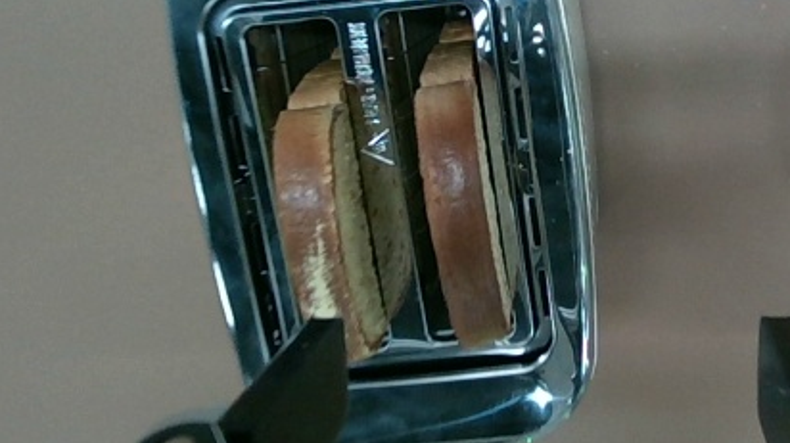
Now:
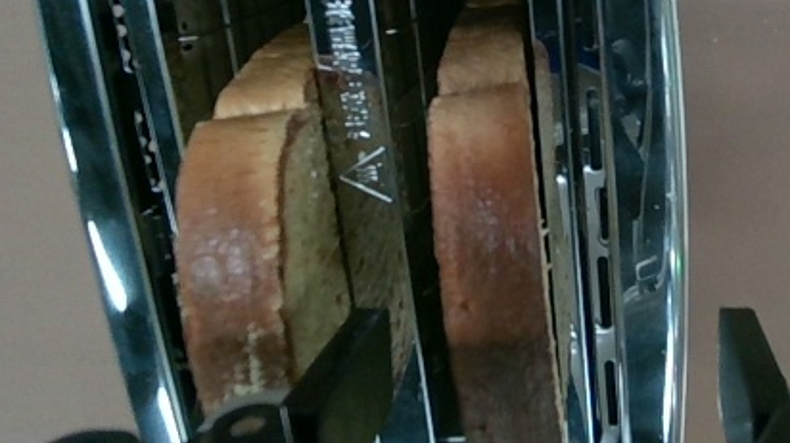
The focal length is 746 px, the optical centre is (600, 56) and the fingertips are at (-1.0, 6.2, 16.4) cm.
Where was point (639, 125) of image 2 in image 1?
[547, 107]
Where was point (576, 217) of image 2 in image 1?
[512, 171]
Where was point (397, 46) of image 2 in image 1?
[395, 69]
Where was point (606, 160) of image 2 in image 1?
[528, 131]
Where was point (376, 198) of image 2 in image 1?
[385, 164]
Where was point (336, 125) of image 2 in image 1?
[358, 118]
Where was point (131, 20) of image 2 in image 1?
[231, 57]
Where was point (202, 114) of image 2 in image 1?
[275, 112]
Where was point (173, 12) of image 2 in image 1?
[254, 52]
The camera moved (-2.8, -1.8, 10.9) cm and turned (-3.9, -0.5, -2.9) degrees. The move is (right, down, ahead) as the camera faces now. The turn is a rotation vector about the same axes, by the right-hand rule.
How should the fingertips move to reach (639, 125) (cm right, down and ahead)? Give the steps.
In image 1: (547, 107)
Lens distortion: small
Without the rotation = (547, 107) rotated by (3.9, 0.5, 2.9) degrees = (552, 54)
Parallax in x = 552 - 639 = -87 px
Pixels from centre = 552 - 600 = -48 px
Depth = (focal length × move right - pixels from centre × move ahead) / parallax = (746 × (-2.8) - (-48) × 10.9) / (-87) = (-2088.8 - (-523.2)) / (-87) = -1565.6 / (-87) = 18.0 cm
Right of the camera = (x - centre x) × depth / focal length = (639 - 600) × 18.0 / 746 = 0.9 cm
Down from the camera = (y - centre y) × depth / focal length = (125 - 56) × 18.0 / 746 = 1.7 cm
From the fingertips = (right, down, depth) - fingertips = (0.9, 1.7, 18.0) - (-1.0, 6.2, 16.4) = (1.9, -4.5, 1.6) cm
If I closed now, would that point be between the fingertips? no
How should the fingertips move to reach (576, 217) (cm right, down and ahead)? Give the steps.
In image 1: (512, 171)
Lens distortion: small
Without the rotation = (512, 171) rotated by (3.9, 0.5, 2.9) degrees = (515, 115)
Parallax in y = 115 - 217 = -102 px
Pixels from centre = 115 - 56 = 59 px
Depth = (focal length × move down - pixels from centre × move ahead) / parallax = (746 × (-1.8) - 59 × 10.9) / (-102) = (-1342.8 - 643.1) / (-102) = -1985.9 / (-102) = 19.5 cm
Right of the camera = (x - centre x) × depth / focal length = (576 - 600) × 19.5 / 746 = -0.6 cm
Down from the camera = (y - centre y) × depth / focal length = (217 - 56) × 19.5 / 746 = 4.2 cm
From the fingertips = (right, down, depth) - fingertips = (-0.6, 4.2, 19.5) - (-1.0, 6.2, 16.4) = (0.4, -2.0, 3.1) cm
If I closed now, would that point be between the fingertips? no
